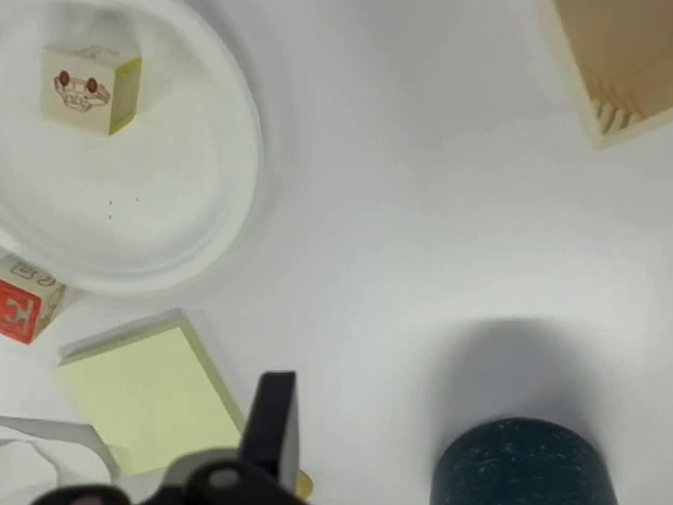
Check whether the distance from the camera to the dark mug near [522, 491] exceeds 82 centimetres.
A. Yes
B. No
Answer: B.
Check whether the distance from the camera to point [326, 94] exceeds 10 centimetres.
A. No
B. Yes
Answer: B.
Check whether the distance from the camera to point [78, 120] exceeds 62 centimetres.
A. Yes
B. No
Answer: B.
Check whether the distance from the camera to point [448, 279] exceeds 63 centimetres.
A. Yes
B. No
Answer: B.
